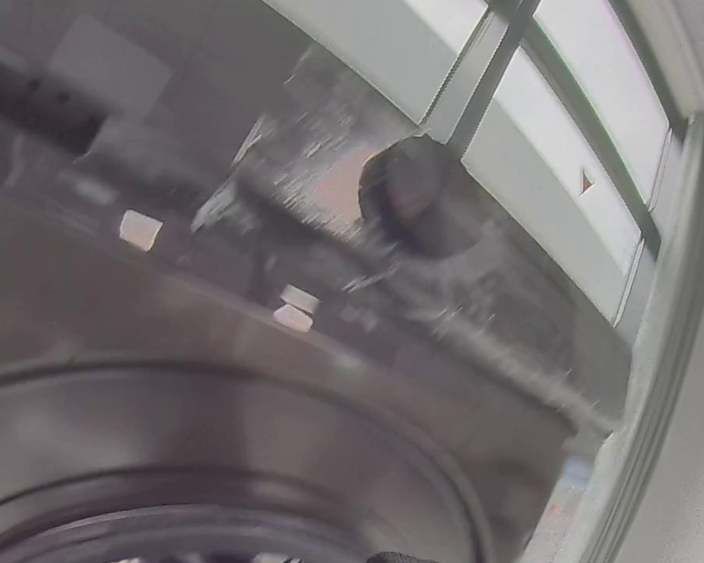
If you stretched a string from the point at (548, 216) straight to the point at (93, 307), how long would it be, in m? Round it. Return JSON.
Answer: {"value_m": 1.60}
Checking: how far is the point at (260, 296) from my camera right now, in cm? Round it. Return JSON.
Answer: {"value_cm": 16}
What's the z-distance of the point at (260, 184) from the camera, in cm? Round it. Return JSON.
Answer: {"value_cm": 15}
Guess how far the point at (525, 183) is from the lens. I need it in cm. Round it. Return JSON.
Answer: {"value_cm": 137}
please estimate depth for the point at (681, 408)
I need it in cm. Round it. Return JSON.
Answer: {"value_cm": 176}
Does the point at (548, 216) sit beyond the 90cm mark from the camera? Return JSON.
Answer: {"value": true}
